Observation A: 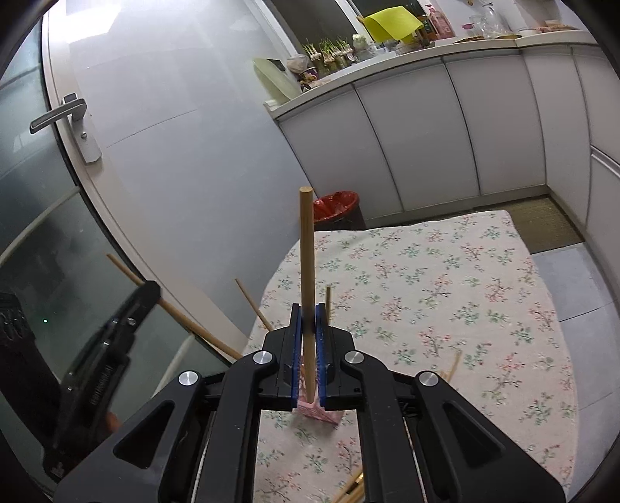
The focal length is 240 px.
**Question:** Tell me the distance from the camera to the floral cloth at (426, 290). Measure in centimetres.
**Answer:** roughly 41.4cm

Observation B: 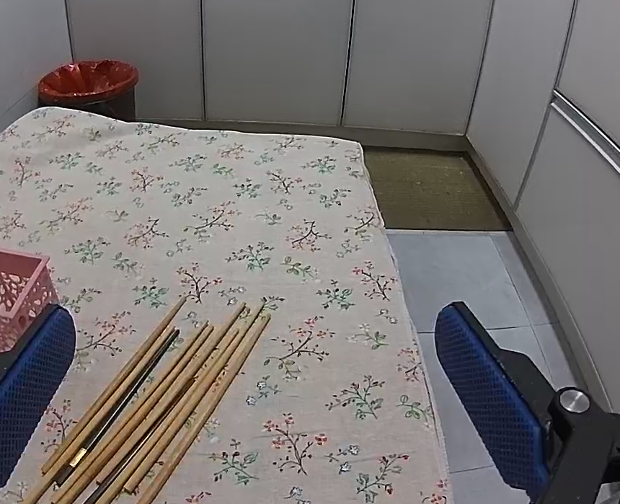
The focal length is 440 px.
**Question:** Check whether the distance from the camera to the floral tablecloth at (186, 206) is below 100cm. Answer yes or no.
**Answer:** yes

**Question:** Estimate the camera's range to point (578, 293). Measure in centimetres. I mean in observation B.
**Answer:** roughly 76.7cm

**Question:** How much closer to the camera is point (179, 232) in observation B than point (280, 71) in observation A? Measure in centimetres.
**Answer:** 53.2cm

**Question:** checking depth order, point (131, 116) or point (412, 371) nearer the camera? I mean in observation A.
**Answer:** point (412, 371)

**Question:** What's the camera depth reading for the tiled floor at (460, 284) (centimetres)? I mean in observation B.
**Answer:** roughly 96.5cm

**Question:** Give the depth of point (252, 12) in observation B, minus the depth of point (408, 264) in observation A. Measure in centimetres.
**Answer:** 54.3cm

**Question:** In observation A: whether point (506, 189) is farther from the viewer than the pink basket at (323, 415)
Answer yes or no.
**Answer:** yes

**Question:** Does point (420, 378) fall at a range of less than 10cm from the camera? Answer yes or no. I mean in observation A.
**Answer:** yes

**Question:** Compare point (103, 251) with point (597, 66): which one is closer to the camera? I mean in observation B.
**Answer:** point (103, 251)

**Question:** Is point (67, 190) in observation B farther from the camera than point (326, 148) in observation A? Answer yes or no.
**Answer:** no

